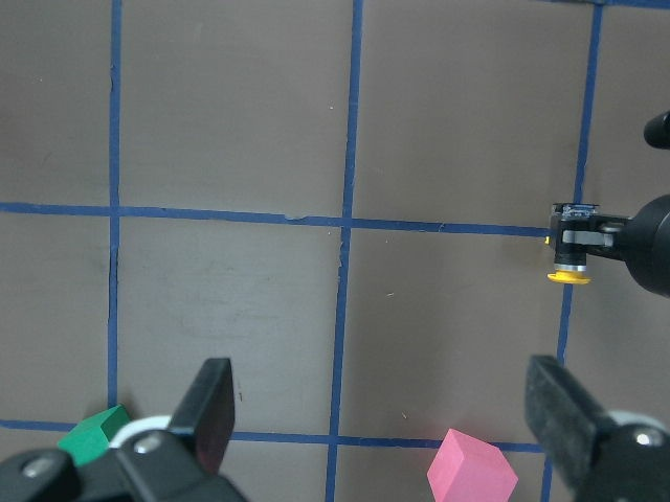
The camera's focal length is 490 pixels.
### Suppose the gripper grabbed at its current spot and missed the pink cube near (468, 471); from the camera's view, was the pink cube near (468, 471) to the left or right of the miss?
Right.

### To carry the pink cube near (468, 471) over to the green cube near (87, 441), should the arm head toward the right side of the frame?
No.

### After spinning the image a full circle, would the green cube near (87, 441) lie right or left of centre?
Left.

